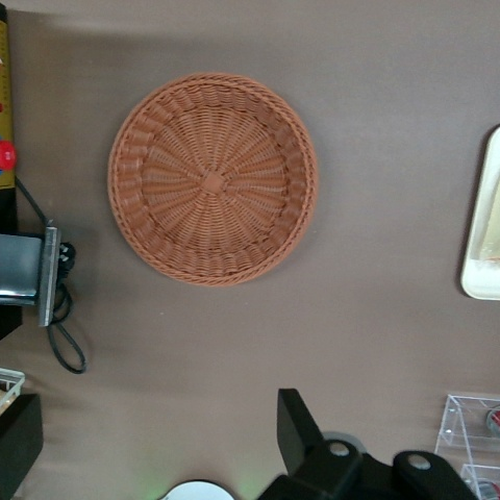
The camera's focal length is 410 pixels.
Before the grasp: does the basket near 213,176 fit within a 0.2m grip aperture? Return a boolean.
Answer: False
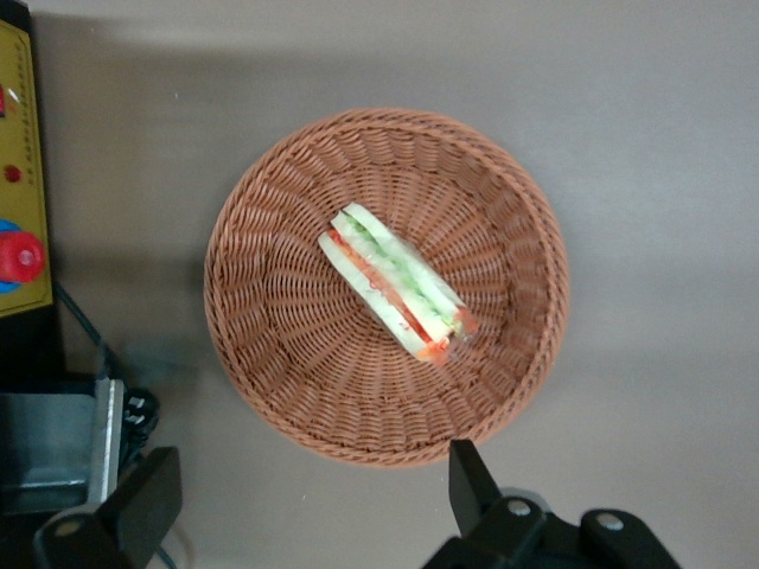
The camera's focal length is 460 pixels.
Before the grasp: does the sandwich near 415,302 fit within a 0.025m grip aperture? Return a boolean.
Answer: False
